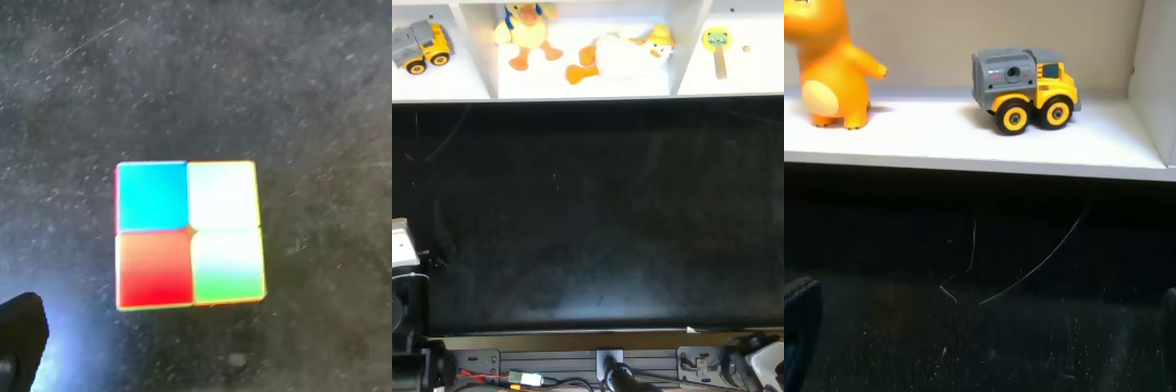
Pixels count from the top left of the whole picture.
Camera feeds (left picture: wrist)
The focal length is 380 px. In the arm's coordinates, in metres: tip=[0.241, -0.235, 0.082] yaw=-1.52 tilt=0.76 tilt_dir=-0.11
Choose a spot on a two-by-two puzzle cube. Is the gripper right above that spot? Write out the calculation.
Two-by-two puzzle cube: pixel (190, 234)
Going straight down, the gripper lands at: (214, 300)
Offset right in the picture ≈ -0.009 m
Offset up in the picture ≈ 0.021 m
Picture right, in the arm's axes = (cos(yaw), sin(yaw)) = (cos(-1.52), sin(-1.52)) = (0.051, -0.999)
Picture up, in the arm's axes = (-sin(yaw), cos(yaw)) = (0.999, 0.051)
Move = offset right × picture right + offset up × picture up = -0.009 × (0.051, -0.999) + 0.021 × (0.999, 0.051) = (0.021, 0.010) m
Target = tip + move = (0.241, -0.235) + (0.021, 0.010) = (0.262, -0.225) m
Length of the move = √(0.021² + 0.010²) = 0.023 m
Lined up (within 0.02 m)? 0.023 ≥ 0.02, so no
